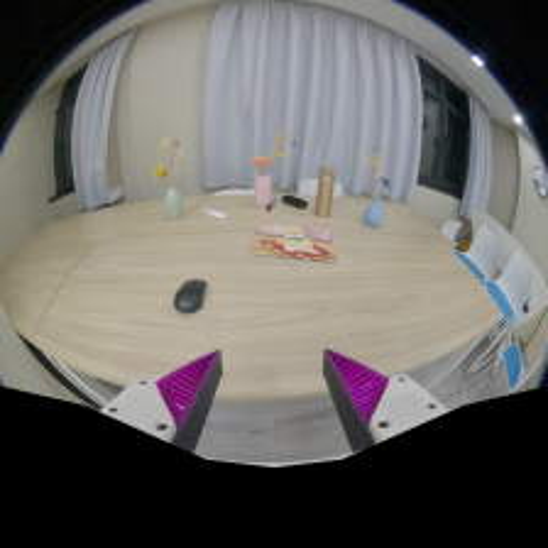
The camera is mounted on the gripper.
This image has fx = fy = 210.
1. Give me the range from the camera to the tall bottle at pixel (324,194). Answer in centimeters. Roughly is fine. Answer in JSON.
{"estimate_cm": 80}
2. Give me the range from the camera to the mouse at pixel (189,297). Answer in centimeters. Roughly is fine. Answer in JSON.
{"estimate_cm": 41}
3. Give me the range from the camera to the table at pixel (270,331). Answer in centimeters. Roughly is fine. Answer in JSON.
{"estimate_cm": 40}
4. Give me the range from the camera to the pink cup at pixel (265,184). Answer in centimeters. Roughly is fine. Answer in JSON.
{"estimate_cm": 84}
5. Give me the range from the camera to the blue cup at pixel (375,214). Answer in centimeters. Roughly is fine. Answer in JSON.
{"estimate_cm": 78}
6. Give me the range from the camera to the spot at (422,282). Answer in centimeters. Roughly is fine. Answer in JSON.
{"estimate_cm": 55}
